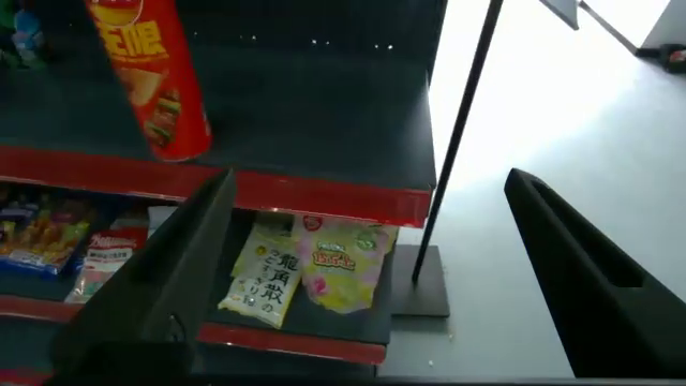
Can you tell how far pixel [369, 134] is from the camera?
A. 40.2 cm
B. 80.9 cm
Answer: A. 40.2 cm
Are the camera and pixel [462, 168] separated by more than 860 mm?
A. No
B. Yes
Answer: B. Yes
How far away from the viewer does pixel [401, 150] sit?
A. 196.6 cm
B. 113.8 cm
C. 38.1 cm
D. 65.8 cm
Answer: C. 38.1 cm
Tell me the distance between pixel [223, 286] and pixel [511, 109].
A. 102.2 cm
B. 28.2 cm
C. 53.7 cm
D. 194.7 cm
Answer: D. 194.7 cm
